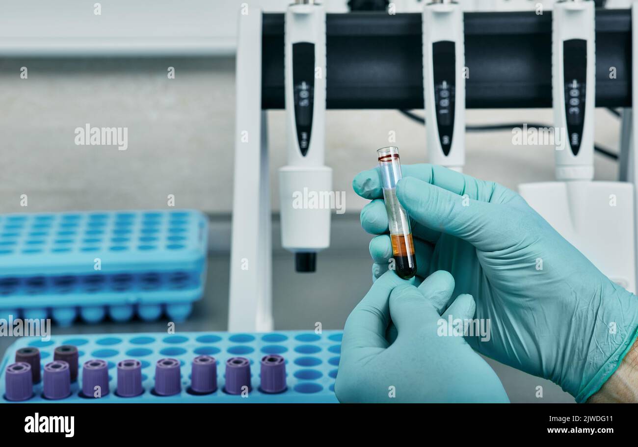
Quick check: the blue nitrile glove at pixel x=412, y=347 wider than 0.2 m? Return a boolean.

false

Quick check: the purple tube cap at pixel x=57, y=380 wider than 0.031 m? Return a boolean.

false

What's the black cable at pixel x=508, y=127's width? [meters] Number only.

0.006

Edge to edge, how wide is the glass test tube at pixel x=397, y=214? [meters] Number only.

0.011

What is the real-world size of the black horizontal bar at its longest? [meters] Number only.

0.259

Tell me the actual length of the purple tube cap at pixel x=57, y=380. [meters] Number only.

0.022

